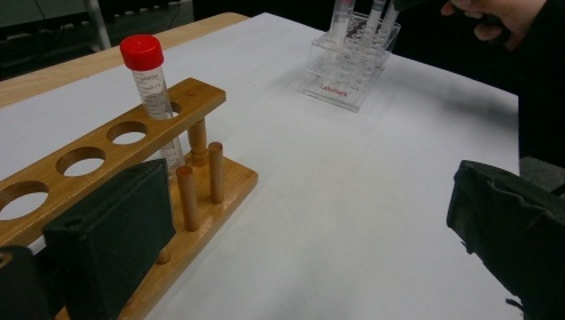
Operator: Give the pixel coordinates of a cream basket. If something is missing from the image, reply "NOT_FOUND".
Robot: NOT_FOUND
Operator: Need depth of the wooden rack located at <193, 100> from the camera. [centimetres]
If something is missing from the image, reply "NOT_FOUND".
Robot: 20.5 centimeters
